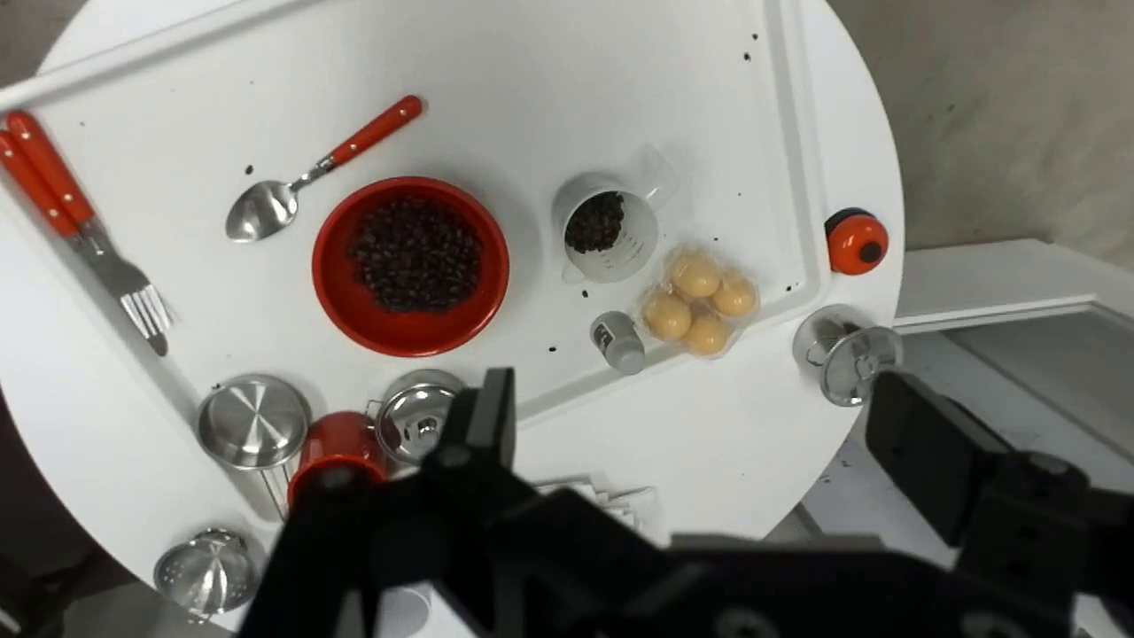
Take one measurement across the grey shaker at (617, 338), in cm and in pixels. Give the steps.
Real size ≈ 7.1 cm
Endpoints: (602, 315), (639, 370)
Apparent size = √((639 - 602)² + (370 - 315)²) = 66 px
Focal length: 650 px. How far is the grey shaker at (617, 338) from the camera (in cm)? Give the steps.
Distance = focal length × real size / apparent size = 650 × 7.1 / 66 = 69.9 cm
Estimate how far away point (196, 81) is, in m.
0.504
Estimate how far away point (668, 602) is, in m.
0.076
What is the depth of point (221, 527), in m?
0.694
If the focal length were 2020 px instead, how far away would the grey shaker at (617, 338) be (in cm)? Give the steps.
Distance = focal length × real size / apparent size = 2020 × 7.1 / 66 = 217.3 cm
